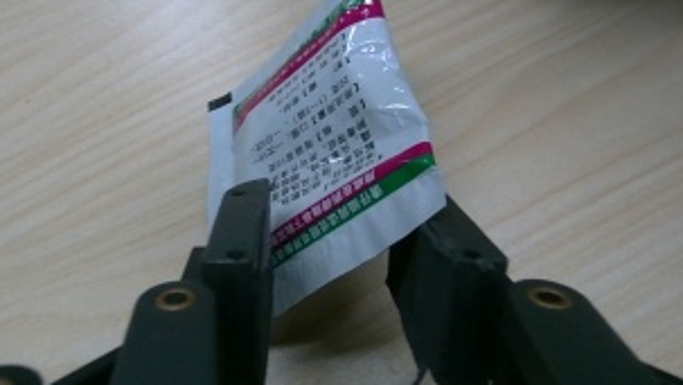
### Depth ordering question: point <294, 201> in front of the wooden table at <16, 82> relative to the camera?
Yes.

### What's the straight distance from the wooden table at <16, 82> over to point <64, 327>? I need it in millimeters. A rough figure will do.
103mm.

### Let me know the depth of point <66, 133>. I need it in millimeters. A rough figure will do.
158mm.

### which one is more distant point <386, 228> or point <235, 149>
Point <235, 149>.

### Looking from the camera, how much further away is point <16, 30> than point <57, 237>? I need it in millimeters. A rough figure will do.
47mm.

